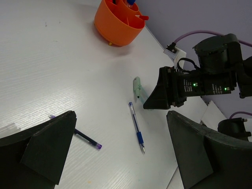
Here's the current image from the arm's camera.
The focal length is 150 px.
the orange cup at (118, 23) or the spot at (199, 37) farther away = spot at (199, 37)
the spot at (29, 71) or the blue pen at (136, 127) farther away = blue pen at (136, 127)
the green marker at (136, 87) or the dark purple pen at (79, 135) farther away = green marker
